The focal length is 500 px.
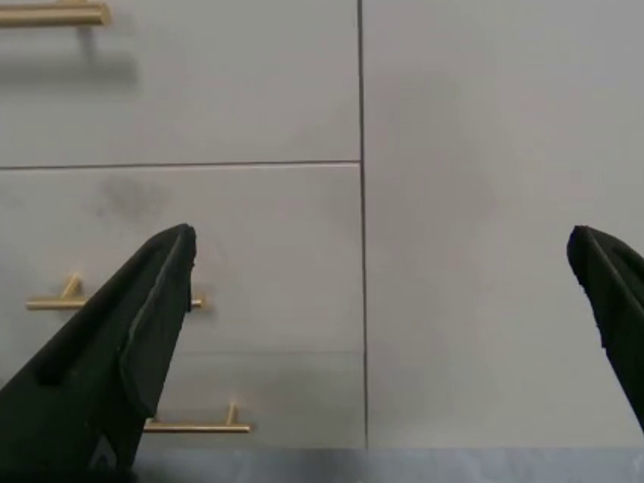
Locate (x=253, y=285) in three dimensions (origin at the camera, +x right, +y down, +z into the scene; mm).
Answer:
(-54, 35, 394)

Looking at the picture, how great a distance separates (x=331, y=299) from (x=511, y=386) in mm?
229

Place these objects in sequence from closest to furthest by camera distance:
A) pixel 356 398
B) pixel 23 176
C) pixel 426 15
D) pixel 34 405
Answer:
pixel 34 405 < pixel 426 15 < pixel 23 176 < pixel 356 398

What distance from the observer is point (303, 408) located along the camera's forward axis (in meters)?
0.53

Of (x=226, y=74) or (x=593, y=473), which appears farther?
(x=593, y=473)

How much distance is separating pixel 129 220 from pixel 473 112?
0.785 ft

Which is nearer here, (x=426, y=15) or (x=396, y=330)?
(x=426, y=15)

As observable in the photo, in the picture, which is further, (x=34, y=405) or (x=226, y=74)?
(x=226, y=74)

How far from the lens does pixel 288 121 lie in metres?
0.29

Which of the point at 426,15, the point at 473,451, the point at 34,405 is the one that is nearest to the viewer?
the point at 34,405

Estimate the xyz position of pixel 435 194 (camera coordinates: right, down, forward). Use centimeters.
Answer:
(7.4, -3.1, 32.0)

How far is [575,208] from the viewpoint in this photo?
1.059ft

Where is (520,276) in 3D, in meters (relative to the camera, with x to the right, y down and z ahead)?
(0.154, 0.027, 0.373)

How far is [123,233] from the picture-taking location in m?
0.36

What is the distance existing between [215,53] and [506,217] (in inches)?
8.29

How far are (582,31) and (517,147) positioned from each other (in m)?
0.07

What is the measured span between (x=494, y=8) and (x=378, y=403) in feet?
1.33

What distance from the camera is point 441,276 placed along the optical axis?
1.232ft

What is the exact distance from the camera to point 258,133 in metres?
0.30

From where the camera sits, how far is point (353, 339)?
43.9 centimetres

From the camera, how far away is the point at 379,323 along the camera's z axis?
1.376 feet

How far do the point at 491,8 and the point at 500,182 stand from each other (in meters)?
0.11

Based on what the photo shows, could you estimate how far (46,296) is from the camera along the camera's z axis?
417 millimetres
